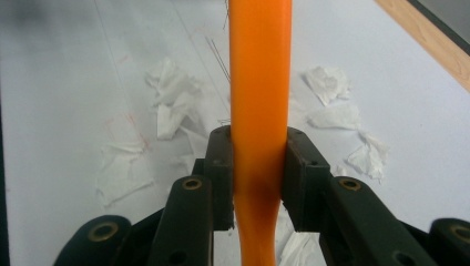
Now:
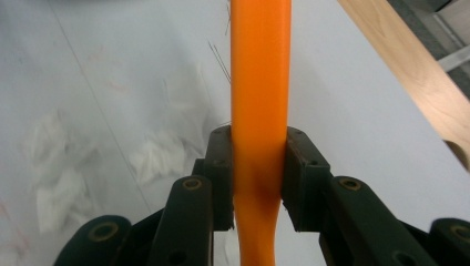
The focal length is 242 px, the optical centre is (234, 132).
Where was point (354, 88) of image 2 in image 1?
[404, 69]
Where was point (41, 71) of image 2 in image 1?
[162, 35]
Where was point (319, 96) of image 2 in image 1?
[375, 72]
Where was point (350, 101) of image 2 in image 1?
[402, 78]
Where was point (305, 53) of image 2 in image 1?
[360, 42]
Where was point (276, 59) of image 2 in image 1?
moved
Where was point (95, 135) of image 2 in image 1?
[199, 79]
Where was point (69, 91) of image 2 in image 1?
[181, 49]
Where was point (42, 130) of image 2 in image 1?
[161, 71]
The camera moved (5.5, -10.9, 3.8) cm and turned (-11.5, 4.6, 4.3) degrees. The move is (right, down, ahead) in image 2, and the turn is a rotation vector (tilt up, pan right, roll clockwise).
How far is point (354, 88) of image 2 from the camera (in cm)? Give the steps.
In image 1: (404, 69)
Lens distortion: small
Corrected for the turn = (404, 69) rotated by (11.5, -4.6, -4.3) degrees = (381, 6)
Parallax in y = 6 − 88 = -82 px
Pixels from centre = 6 − 132 = -126 px
Depth = (focal length × move down − pixels from centre × move ahead) ÷ parallax = (242 × (-10.9) − (-126) × 3.8) ÷ (-82) = (-2637.8 − (-478.8)) ÷ (-82) = -2159 ÷ (-82) = 26.3 cm
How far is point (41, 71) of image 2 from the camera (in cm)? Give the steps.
In image 1: (162, 35)
Lens distortion: small
Corrected for the turn = (162, 35) rotated by (11.5, -4.6, -4.3) degrees = (121, -24)
Parallax in y = -24 − 71 = -95 px
Pixels from centre = -24 − 132 = -156 px
Depth = (focal length × move down − pixels from centre × move ahead) ÷ parallax = (242 × (-10.9) − (-156) × 3.8) ÷ (-95) = (-2637.8 − (-592.8)) ÷ (-95) = -2045 ÷ (-95) = 21.5 cm
